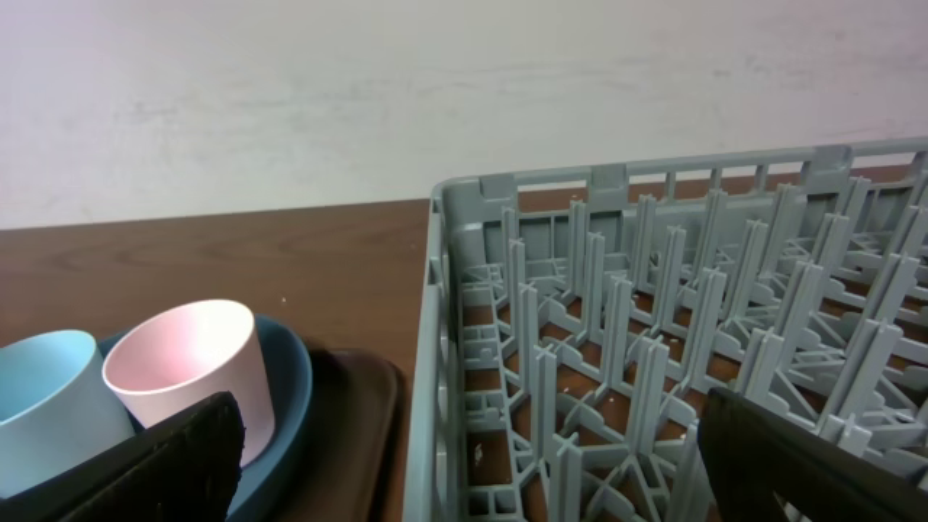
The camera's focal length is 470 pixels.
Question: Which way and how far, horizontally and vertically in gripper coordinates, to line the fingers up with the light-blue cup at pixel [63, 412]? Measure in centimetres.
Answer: It's 20 centimetres to the left and 9 centimetres down.

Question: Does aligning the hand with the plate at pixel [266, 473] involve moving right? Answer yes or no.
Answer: No.

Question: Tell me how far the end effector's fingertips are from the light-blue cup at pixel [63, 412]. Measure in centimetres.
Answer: Roughly 24 centimetres.

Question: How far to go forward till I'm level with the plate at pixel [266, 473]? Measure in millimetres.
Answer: Looks like 92 millimetres.

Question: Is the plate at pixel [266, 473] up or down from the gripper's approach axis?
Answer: To aim directly at the plate at pixel [266, 473], the end effector must shift, in its own frame, down.

